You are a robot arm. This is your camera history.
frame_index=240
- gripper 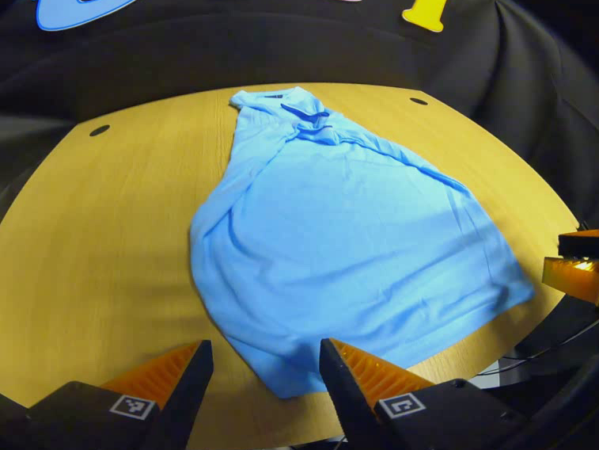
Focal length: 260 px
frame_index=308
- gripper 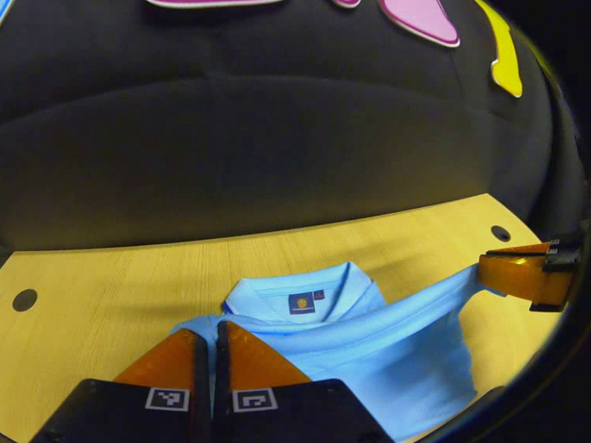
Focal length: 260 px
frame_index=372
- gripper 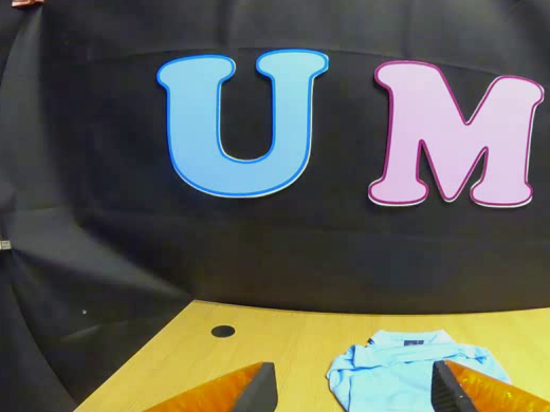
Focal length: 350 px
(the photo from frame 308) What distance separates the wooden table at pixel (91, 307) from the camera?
approx. 8.3 inches
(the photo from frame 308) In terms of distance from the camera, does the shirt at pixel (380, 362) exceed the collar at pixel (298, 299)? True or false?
false
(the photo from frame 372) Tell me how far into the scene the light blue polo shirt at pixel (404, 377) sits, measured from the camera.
approx. 18.9 inches
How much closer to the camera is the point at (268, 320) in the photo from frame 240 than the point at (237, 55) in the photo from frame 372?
17.1 inches
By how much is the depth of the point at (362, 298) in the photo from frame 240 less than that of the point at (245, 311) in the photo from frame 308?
2.3 inches
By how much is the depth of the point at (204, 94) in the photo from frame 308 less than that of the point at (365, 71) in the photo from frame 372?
16.0 inches
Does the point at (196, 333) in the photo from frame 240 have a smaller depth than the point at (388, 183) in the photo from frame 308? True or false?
true
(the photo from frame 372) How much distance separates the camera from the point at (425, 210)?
approx. 24.0 inches
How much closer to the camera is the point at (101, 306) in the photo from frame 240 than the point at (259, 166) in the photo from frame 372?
19.0 inches
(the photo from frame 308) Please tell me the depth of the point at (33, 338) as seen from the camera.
approx. 5.5 inches
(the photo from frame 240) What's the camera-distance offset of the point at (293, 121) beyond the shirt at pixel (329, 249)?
approx. 5.3 inches
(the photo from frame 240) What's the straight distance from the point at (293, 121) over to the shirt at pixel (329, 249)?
approx. 9.6 inches
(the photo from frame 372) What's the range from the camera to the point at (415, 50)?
approx. 21.6 inches
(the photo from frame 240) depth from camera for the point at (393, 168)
approx. 12.4 inches
